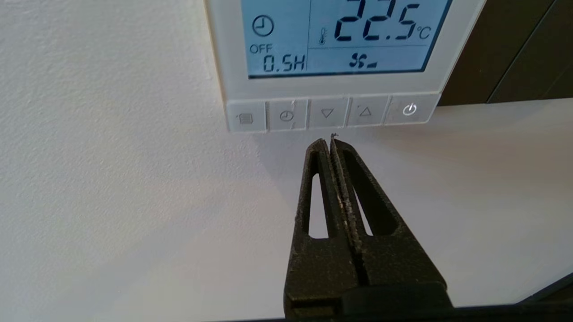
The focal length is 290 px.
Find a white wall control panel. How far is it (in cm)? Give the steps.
Location: (333, 86)
Edge pixels: (216, 66), (454, 66)
Span in the image = 454 - 216 = 238 px
True span ≈ 7.8 cm
Depth = focal length * true span / span in the image = 290 * 7.8 / 238 = 9.5 cm
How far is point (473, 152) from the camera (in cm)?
16.7
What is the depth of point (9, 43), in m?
0.097
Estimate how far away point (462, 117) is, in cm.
14.6
